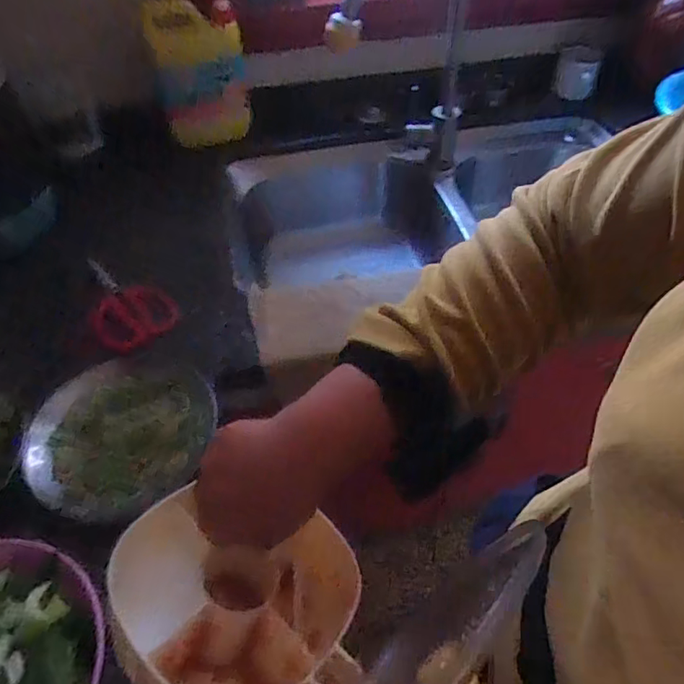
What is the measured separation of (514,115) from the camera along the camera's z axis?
1.063 metres

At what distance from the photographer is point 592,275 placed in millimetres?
290

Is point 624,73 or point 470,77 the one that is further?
point 470,77

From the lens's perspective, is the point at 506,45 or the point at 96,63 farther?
the point at 506,45

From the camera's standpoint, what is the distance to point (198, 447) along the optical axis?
0.556 meters

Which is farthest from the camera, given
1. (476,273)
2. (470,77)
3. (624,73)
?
(470,77)

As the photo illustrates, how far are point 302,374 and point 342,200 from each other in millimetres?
558

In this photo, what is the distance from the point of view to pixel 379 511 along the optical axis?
35.4 centimetres

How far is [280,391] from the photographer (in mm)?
675

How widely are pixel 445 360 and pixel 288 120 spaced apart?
78.8 centimetres

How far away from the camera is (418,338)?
0.990 ft

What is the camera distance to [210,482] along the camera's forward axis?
32.9cm

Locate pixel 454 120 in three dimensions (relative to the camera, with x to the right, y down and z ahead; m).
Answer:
(0.201, -0.395, 0.947)

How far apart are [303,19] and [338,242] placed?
0.399 meters

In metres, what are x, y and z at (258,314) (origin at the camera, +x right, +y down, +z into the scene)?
(-0.108, -0.035, 0.687)

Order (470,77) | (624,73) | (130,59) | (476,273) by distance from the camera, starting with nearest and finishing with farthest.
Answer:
1. (476,273)
2. (130,59)
3. (624,73)
4. (470,77)

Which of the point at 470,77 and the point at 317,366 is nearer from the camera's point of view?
the point at 317,366

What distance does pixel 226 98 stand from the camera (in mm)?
901

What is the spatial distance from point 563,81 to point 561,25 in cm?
10.0

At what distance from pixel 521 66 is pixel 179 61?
0.656 m

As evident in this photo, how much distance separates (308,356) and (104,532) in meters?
0.289

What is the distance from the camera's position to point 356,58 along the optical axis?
0.936 metres

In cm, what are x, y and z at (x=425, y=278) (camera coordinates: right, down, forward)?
(5.2, -3.9, 33.0)
